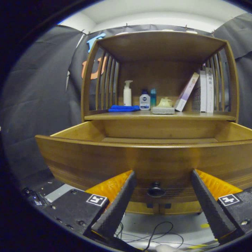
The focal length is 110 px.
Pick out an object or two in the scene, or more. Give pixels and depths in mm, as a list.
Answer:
- drawer [160,157]: 135 mm

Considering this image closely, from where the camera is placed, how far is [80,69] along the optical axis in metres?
1.035

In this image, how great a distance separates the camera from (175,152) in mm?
128

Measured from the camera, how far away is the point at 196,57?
16.71 inches

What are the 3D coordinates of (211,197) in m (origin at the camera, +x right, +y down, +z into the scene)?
(0.065, 0.072, 0.055)

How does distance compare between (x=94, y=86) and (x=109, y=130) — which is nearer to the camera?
(x=109, y=130)

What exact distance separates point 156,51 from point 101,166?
60.8 centimetres

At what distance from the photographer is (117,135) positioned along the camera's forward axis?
0.487 meters

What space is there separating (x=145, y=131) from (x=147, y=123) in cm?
3.7

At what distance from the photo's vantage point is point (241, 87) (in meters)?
0.501

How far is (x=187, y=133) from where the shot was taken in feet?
1.302

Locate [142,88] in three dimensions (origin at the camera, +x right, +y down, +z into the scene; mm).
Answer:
(88, -262, 648)

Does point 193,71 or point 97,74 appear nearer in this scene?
point 193,71

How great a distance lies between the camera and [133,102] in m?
0.685

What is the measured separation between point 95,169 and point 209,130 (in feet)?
1.436

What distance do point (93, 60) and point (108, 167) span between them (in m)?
0.443

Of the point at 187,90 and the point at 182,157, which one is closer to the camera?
the point at 182,157

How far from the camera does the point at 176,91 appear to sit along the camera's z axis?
590 millimetres
